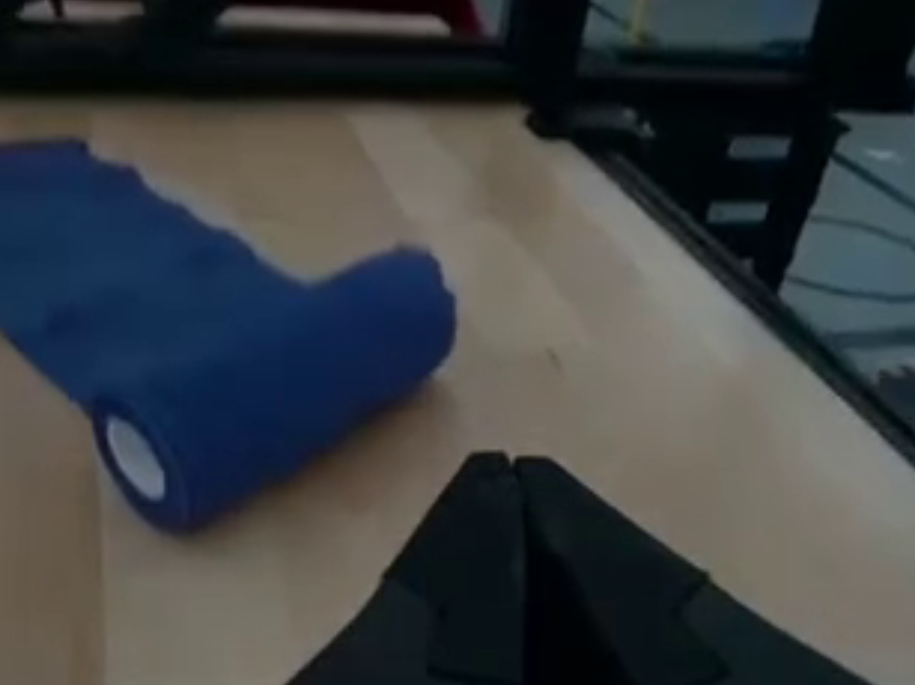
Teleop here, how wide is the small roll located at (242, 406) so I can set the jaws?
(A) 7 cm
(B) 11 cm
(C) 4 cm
(C)
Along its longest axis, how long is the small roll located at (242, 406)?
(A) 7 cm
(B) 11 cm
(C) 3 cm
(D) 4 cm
(B)
